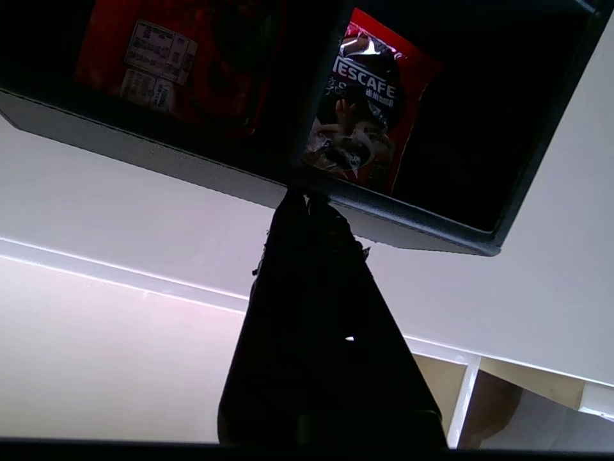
### Find the depth of point [51, 191].
approximately 12.8 cm

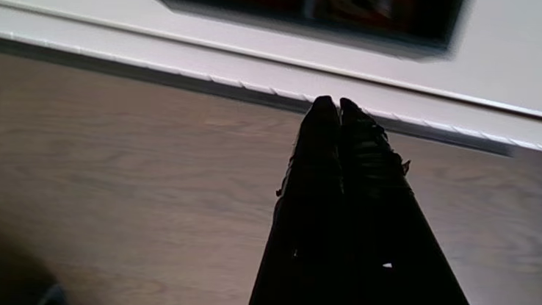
### Find the depth of point [34, 148].
approximately 74.8 cm

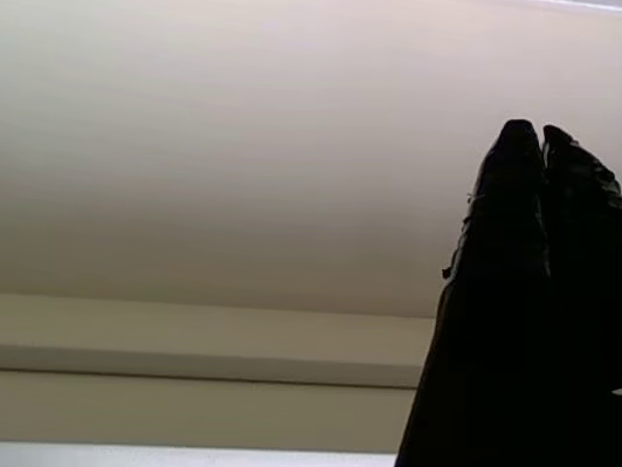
### Find the depth of point [337, 454].
approximately 32.2 cm

